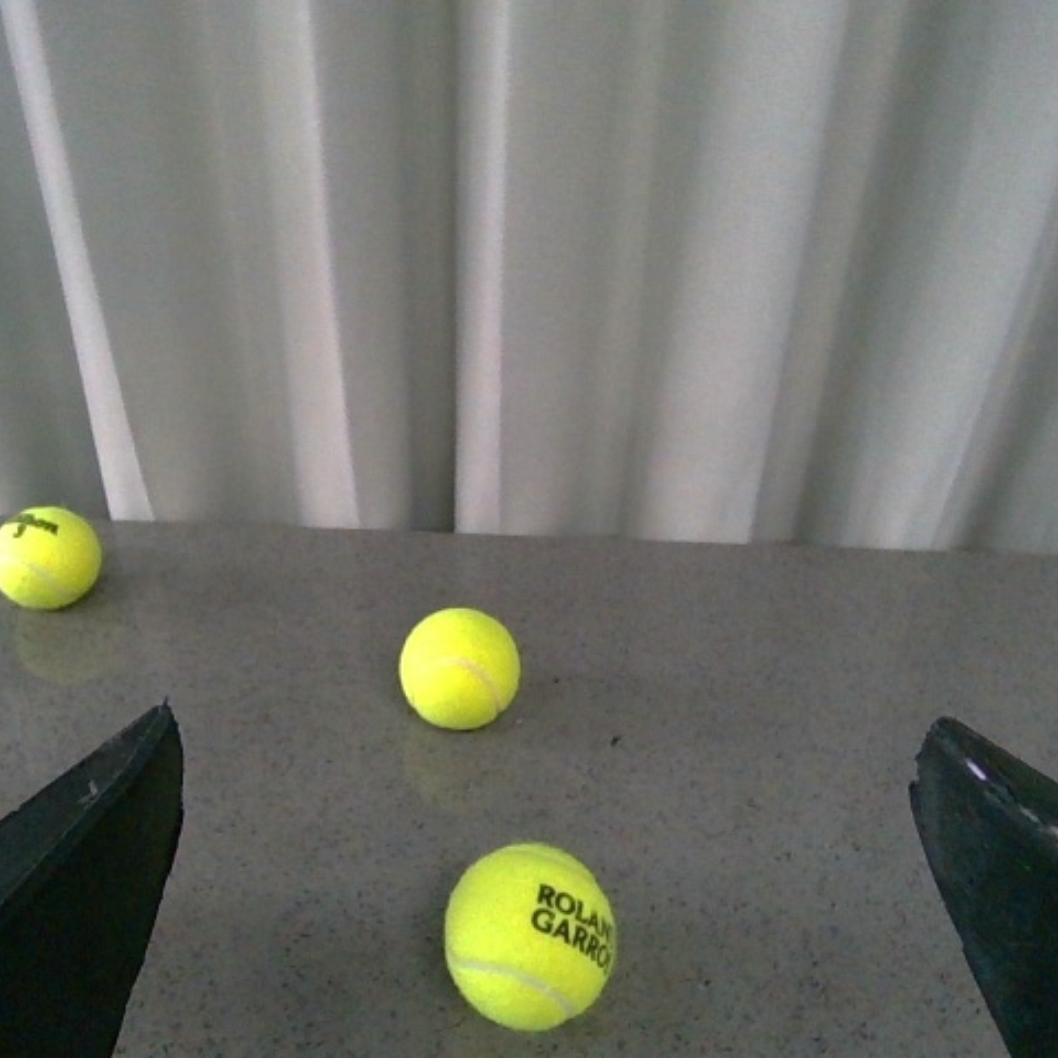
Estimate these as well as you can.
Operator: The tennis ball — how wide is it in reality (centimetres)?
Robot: 6.9cm.
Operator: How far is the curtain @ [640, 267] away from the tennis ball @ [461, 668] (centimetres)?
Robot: 32.6cm.
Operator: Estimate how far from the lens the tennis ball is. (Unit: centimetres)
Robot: 47.0cm.
